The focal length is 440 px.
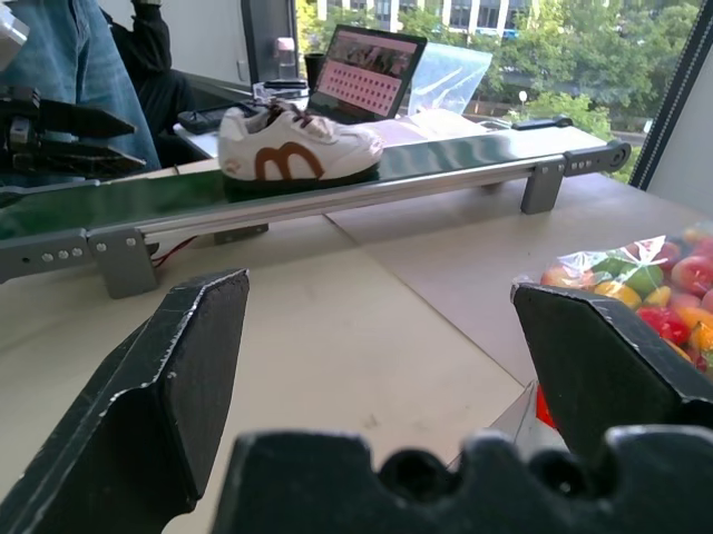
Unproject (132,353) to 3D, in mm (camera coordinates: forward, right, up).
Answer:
(63, -32, -12)

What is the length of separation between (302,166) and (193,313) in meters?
0.354

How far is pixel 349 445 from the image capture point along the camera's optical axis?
0.162 ft

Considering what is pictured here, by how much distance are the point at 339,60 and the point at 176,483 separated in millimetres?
1157

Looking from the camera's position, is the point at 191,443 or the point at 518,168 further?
the point at 518,168

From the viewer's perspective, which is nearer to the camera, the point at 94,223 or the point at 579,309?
the point at 579,309

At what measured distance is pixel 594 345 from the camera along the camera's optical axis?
0.073 meters

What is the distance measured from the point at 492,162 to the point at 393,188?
12.9cm

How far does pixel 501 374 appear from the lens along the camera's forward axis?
294mm

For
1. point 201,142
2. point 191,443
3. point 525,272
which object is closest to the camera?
point 191,443

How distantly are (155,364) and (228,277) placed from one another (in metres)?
0.031

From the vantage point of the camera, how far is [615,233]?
0.451 meters

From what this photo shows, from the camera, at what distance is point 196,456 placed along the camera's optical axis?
0.066 m

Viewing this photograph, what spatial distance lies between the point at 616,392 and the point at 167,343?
0.224 ft

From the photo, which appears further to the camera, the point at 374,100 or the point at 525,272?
the point at 374,100

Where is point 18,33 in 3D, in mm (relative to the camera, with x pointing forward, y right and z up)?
(345, -267, 188)

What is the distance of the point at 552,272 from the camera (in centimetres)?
36.6

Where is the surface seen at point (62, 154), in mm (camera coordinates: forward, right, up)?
(384, -258, 102)

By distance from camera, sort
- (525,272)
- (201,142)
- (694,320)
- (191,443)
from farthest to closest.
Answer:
(201,142)
(525,272)
(694,320)
(191,443)

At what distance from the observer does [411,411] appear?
0.894 ft

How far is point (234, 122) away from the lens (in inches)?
15.78

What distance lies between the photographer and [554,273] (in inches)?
14.21

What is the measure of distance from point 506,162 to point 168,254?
36.7cm
